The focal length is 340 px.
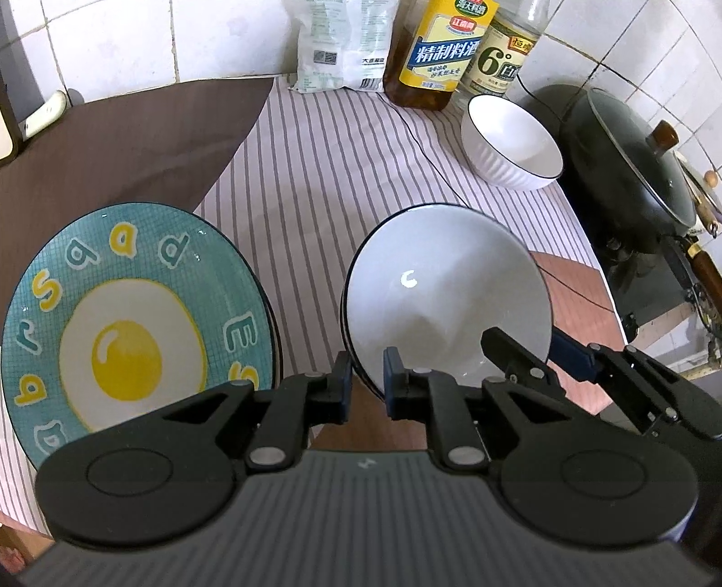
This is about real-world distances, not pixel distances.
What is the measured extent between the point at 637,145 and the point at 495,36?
23.5 centimetres

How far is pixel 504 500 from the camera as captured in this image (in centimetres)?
4.8

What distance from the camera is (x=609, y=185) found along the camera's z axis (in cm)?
31.8

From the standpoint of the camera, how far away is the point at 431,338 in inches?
7.59

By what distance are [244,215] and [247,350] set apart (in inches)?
4.57

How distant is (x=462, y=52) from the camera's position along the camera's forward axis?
27.6cm

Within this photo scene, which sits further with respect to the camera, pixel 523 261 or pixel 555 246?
pixel 555 246

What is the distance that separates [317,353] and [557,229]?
297mm

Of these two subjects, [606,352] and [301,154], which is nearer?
[606,352]

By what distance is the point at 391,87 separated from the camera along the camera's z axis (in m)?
0.331

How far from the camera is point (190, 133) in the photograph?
26.4cm

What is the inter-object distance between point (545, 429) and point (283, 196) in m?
0.247

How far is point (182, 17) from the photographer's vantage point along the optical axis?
0.218 meters

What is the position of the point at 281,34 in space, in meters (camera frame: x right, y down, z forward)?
(-0.087, -0.277, 0.279)

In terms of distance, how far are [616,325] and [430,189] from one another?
0.869ft

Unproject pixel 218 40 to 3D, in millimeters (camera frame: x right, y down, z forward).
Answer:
(-153, -267, 262)

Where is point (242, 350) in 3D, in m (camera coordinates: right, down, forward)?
(-0.066, 0.032, 0.179)

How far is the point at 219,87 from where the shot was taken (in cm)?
29.5

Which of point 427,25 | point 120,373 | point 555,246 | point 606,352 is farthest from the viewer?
point 555,246

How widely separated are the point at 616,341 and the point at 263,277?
0.367m

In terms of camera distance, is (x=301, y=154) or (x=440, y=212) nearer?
(x=440, y=212)

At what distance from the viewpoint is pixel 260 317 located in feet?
0.584

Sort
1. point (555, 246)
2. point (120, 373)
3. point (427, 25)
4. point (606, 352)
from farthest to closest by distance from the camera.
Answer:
point (555, 246) > point (427, 25) > point (120, 373) > point (606, 352)
